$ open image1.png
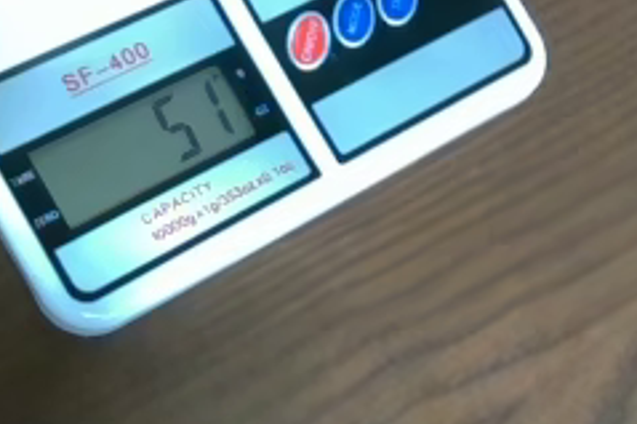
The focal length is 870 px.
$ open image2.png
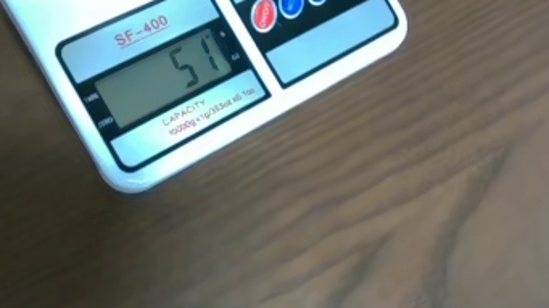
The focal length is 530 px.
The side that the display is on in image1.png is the left.
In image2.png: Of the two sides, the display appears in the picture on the left.
